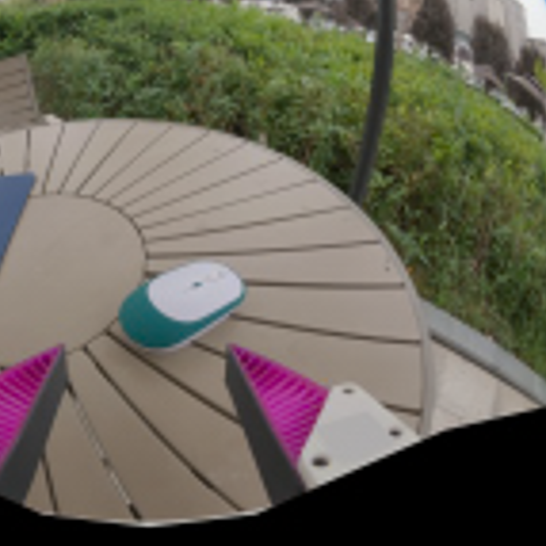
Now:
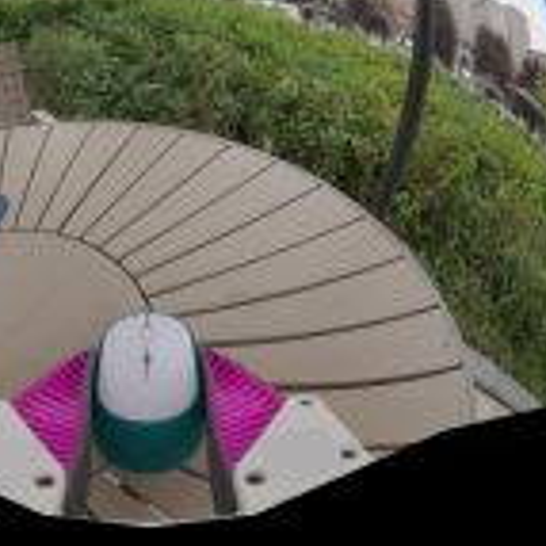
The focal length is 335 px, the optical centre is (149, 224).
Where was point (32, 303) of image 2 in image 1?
[59, 237]
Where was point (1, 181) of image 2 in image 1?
[29, 163]
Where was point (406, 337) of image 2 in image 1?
[349, 260]
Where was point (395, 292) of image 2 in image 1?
[341, 229]
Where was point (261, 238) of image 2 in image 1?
[229, 193]
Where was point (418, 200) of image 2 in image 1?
[406, 185]
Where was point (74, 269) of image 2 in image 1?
[89, 215]
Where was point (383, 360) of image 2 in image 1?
[326, 273]
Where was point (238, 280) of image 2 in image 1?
[209, 218]
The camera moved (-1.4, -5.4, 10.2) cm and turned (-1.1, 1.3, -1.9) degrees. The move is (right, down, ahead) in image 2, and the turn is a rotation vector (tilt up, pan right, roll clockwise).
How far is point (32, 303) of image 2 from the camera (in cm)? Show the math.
Same point in image 1: (59, 237)
Lens distortion: too large to triangulate
Estimated depth ≈ 23.1 cm
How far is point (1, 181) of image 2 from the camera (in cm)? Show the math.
Same point in image 1: (29, 163)
Lens distortion: too large to triangulate
Estimated depth ≈ 36.7 cm
